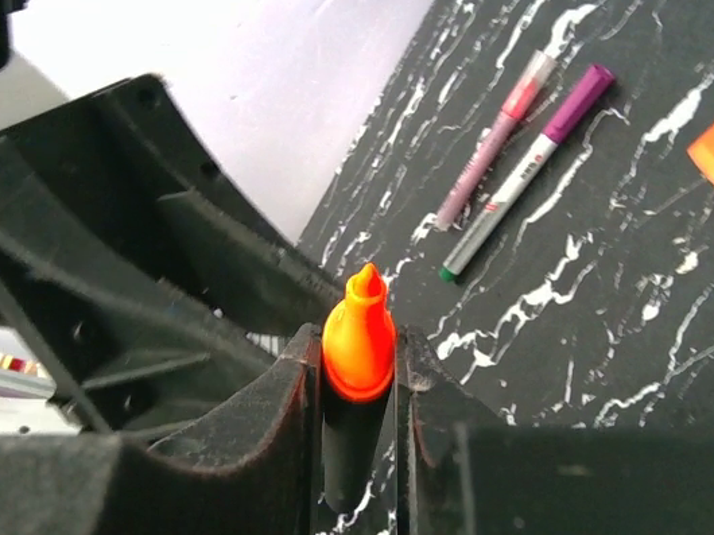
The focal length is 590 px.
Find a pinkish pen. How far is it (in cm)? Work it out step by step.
Position in the image: (536, 72)
Endpoints: (440, 230), (547, 55)
Apparent size = sqrt((547 - 440)^2 + (230 - 55)^2) = 205 px
Physical size: about 12.0 cm
Depth = focal length * physical size / apparent size = 590 * 12.0 / 205 = 34.5 cm
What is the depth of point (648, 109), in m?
0.26
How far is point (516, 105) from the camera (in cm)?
34.0
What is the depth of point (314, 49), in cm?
60.8
